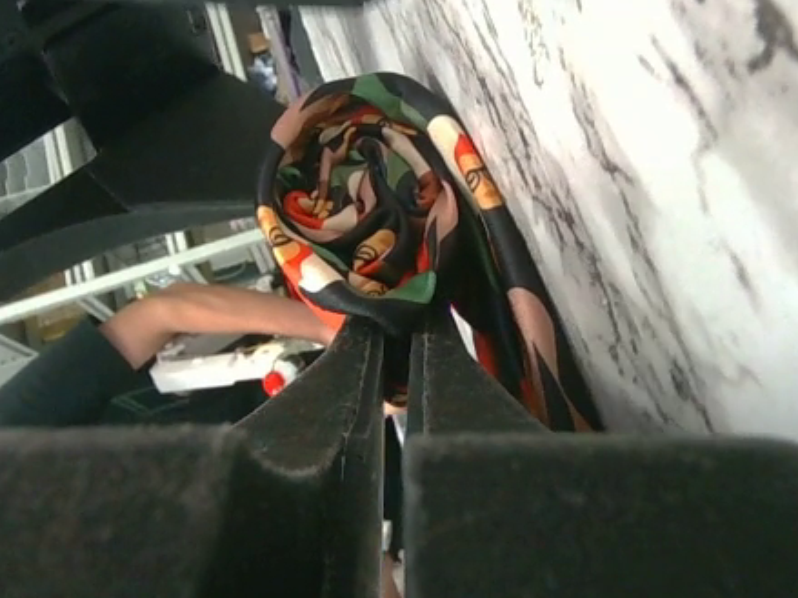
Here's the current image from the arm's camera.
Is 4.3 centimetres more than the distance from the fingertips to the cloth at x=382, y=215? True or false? true
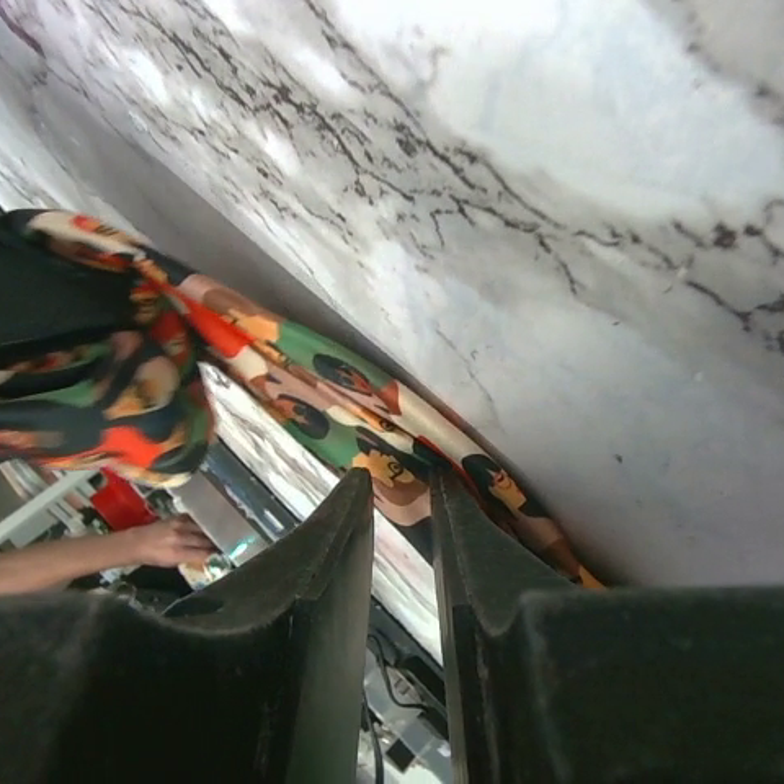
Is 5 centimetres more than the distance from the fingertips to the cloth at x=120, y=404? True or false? false
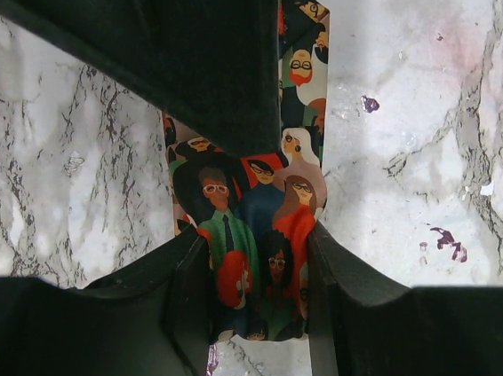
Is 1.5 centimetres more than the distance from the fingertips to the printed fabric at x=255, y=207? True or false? false
